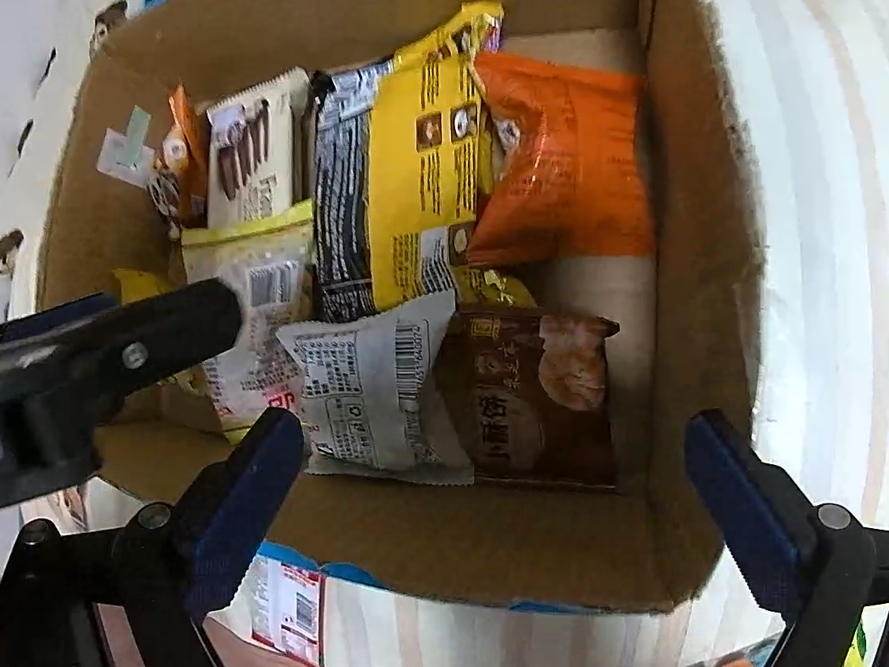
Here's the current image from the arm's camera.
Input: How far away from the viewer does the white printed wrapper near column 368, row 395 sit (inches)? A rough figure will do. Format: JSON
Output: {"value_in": 8}
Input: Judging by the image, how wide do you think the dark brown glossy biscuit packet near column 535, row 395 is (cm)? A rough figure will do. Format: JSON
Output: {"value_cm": 8}
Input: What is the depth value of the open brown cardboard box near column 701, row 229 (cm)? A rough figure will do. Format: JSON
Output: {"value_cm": 16}
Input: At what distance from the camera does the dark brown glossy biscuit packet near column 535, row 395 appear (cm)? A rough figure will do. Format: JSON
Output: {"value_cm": 21}
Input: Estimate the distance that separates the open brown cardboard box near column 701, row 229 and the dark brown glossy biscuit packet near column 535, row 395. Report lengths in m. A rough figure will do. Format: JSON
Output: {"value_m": 0.10}
